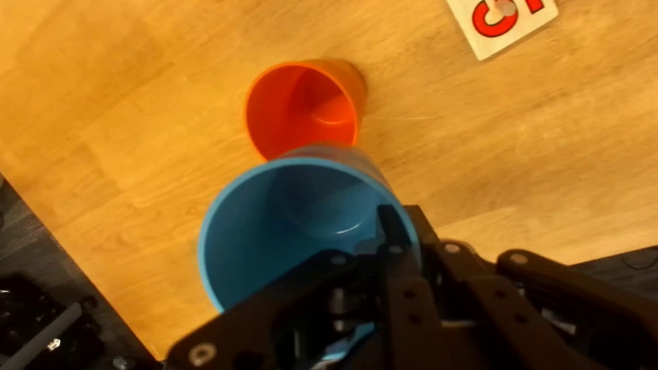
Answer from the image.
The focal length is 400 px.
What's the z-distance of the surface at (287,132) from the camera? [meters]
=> The depth is 0.311 m.
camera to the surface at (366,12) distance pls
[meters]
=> It's about 0.297 m away.
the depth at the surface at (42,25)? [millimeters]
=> 382 mm.
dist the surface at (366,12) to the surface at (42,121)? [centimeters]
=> About 36.5 cm.
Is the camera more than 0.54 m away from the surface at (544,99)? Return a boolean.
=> False
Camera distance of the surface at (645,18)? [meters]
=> 0.254 m.
